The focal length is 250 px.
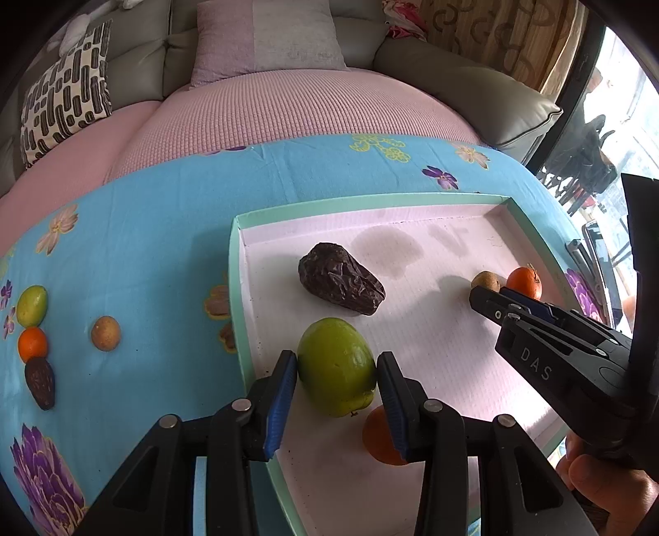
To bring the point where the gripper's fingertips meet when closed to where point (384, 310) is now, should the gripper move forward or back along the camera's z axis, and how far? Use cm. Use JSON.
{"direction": "forward", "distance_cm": 3.9}

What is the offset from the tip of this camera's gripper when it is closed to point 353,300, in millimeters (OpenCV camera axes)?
(12, -29, 19)

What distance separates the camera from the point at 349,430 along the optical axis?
0.425 ft

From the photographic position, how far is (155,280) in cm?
16.1

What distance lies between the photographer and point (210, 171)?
0.224m

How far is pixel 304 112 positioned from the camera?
31.9 centimetres

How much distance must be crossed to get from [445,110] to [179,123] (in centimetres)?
53.4

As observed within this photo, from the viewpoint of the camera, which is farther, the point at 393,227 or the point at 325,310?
the point at 393,227

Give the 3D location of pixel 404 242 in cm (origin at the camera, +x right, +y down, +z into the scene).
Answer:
(5.9, -4.0, 20.3)

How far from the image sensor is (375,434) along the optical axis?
0.109 metres

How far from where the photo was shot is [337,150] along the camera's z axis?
26.5 centimetres

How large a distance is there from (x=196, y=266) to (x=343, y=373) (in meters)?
0.139

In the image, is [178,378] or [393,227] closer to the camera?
[178,378]

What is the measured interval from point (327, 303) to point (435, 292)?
0.274 ft

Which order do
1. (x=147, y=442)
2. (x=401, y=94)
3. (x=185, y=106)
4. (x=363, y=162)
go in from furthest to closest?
1. (x=401, y=94)
2. (x=185, y=106)
3. (x=363, y=162)
4. (x=147, y=442)

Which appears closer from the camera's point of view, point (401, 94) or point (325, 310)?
point (325, 310)

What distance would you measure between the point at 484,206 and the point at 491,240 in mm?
41

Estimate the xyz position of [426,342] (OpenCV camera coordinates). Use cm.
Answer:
(6.3, 3.5, 16.2)

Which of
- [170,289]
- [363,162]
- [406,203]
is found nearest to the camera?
[170,289]

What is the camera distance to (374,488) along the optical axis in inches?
4.45

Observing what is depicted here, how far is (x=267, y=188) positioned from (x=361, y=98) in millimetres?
317

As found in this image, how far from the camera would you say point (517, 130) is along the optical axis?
0.376 m

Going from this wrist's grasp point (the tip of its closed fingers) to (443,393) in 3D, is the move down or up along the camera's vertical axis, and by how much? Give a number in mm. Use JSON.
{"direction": "down", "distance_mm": 33}

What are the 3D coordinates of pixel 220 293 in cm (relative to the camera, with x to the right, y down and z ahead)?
(-8.0, 0.2, 16.5)

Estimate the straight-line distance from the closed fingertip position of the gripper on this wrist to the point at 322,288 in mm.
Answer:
40

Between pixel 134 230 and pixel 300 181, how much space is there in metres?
0.170

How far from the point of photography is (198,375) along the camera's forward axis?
0.443ft
